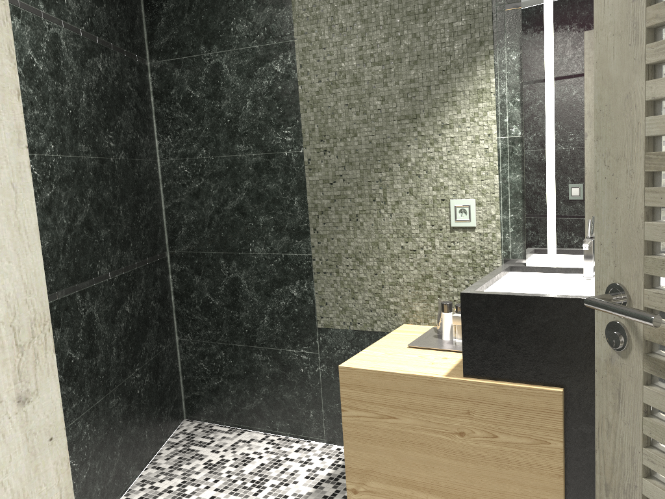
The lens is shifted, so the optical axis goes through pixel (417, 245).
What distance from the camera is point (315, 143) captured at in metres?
2.94

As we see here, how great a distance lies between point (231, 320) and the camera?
11.0ft

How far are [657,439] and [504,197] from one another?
5.24 ft

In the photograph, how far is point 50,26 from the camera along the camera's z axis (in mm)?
2340

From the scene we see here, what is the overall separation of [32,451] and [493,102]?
2.36 m

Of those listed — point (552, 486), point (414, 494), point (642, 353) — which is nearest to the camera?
point (642, 353)

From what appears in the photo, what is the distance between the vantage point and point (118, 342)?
2783 mm

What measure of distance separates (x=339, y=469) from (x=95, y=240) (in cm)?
162

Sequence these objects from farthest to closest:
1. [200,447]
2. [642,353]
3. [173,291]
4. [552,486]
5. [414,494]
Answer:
1. [173,291]
2. [200,447]
3. [414,494]
4. [552,486]
5. [642,353]

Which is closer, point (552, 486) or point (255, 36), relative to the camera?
point (552, 486)

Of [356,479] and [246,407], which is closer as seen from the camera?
[356,479]

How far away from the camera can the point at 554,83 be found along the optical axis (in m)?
2.39

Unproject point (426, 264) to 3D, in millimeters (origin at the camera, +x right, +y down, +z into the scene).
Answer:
(46, 96, 2787)

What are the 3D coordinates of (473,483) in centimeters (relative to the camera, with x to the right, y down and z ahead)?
(21, 90, 214)

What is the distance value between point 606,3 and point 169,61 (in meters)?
2.84

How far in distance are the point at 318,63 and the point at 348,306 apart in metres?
1.26

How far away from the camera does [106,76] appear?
9.20 feet

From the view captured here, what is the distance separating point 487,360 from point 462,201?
860 mm

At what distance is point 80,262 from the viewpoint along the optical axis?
2478 mm

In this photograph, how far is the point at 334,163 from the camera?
292 cm

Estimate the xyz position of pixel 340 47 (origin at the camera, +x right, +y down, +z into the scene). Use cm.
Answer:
(-38, -98, 281)

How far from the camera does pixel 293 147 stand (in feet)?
9.85

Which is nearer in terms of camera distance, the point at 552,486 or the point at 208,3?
the point at 552,486
